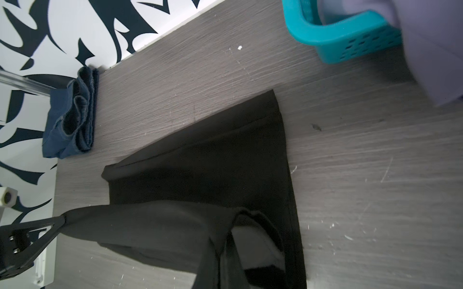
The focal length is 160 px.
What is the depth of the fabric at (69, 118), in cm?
47.4
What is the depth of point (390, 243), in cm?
16.9
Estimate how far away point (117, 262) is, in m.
0.376
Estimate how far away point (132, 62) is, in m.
0.457
